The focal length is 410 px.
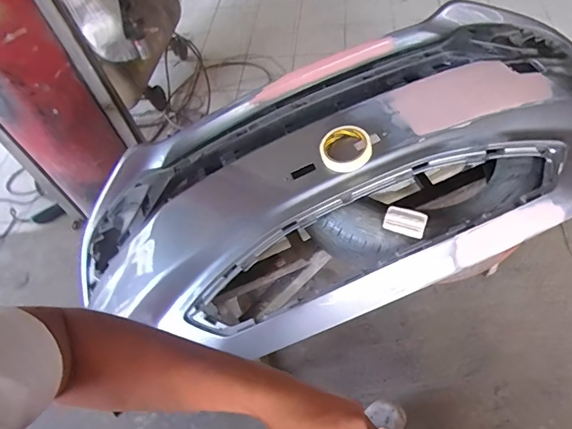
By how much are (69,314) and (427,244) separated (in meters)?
0.551

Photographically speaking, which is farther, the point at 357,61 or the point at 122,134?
the point at 122,134

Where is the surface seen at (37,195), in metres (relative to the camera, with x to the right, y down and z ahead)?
(-1.356, -0.104, 2.303)

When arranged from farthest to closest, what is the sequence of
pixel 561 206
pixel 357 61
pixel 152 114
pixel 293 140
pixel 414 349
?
pixel 152 114 → pixel 414 349 → pixel 357 61 → pixel 293 140 → pixel 561 206

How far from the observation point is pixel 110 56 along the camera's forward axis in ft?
4.156

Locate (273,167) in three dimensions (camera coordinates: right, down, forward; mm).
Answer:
(-28, -107, 928)

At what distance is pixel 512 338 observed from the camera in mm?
1434

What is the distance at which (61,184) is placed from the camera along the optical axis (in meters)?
1.673

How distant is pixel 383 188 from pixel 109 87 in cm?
109.5

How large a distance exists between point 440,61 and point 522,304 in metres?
1.037

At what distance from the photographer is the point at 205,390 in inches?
14.93

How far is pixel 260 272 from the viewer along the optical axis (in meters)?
0.911

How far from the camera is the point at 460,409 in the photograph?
4.323ft

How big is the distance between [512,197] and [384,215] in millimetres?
241

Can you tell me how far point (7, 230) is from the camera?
2167 mm

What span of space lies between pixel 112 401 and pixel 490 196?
2.314ft

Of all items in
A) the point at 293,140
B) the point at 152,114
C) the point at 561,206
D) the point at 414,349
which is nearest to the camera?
the point at 561,206

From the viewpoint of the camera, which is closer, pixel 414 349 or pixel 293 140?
pixel 293 140

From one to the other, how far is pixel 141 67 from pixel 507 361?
7.083ft

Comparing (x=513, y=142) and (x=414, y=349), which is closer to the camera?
(x=513, y=142)

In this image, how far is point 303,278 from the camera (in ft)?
3.317

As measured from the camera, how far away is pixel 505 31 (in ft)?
3.366

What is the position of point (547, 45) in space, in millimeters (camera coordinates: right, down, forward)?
(716, -462, 1079)
